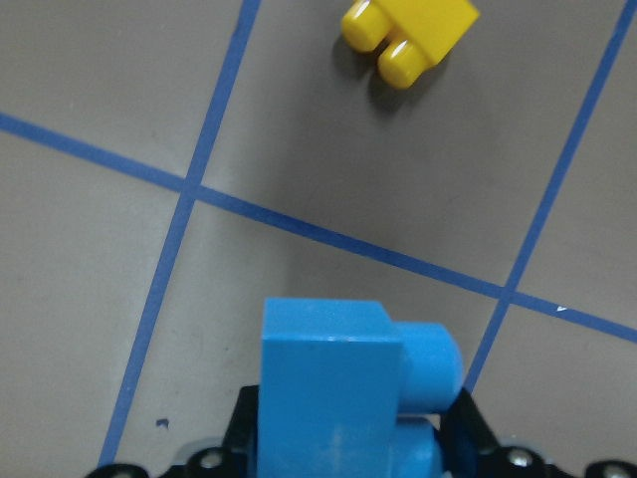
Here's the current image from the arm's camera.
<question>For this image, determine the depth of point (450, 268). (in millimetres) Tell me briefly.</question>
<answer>Point (450, 268) has a depth from the camera of 336 millimetres.</answer>
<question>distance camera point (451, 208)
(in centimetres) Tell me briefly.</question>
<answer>Relative to the camera, point (451, 208) sits at a depth of 32.7 centimetres.</answer>
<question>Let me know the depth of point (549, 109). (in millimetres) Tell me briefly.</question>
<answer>The distance from the camera to point (549, 109) is 323 millimetres.</answer>
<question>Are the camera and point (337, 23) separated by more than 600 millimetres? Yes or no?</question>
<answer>no</answer>
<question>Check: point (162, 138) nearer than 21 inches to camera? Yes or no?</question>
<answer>yes</answer>
